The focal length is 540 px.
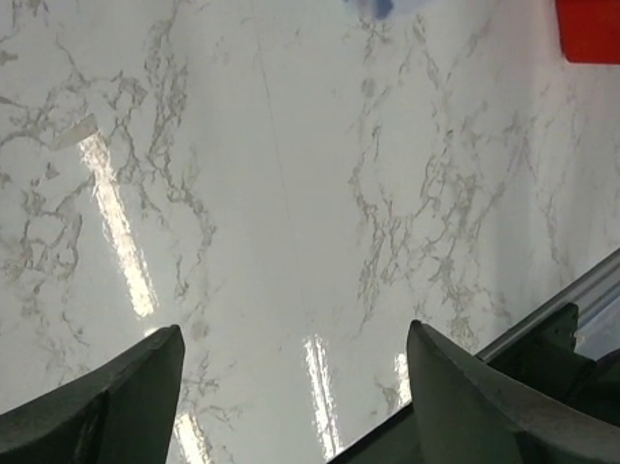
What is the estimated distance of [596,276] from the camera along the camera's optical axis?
0.663 m

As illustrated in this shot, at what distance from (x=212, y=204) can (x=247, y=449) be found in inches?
7.09

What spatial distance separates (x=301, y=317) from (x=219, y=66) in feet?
0.572

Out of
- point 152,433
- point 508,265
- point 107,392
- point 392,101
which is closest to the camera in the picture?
point 107,392

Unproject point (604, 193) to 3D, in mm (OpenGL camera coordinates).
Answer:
(341, 45, -628)

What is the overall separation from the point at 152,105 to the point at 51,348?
136 millimetres

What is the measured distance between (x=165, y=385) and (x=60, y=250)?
0.166m

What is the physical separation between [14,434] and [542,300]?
1.990ft

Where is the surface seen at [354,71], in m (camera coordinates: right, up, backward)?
(0.029, 0.104, -0.356)

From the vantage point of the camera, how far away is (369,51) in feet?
1.181

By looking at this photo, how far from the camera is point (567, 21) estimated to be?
48.1 cm

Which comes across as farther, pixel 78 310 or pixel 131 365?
pixel 78 310

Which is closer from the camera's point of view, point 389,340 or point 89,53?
point 89,53

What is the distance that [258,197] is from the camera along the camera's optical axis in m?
0.330

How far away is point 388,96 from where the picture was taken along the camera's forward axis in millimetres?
380

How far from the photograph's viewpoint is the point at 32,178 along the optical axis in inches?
9.77

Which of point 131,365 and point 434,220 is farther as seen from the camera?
point 434,220

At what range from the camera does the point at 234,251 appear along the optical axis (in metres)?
0.327

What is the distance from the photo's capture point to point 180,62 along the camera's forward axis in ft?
0.926

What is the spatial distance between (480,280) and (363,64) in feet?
0.809

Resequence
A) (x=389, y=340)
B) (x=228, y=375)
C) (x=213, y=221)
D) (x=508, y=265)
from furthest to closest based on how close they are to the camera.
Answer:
(x=508, y=265)
(x=389, y=340)
(x=228, y=375)
(x=213, y=221)

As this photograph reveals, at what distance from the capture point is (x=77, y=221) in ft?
0.870

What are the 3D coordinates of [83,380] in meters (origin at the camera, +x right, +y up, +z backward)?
(-0.042, -0.027, -0.096)
